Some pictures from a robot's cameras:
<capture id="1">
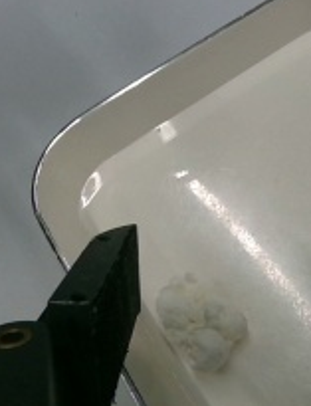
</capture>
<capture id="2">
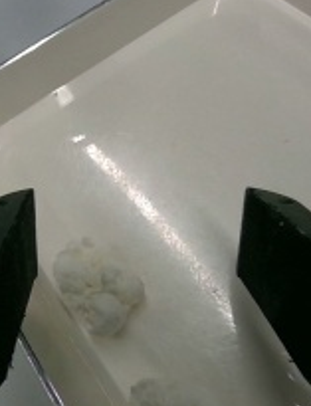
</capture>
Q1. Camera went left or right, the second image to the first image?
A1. left

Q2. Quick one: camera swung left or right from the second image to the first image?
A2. left

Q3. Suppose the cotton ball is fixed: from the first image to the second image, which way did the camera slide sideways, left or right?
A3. right

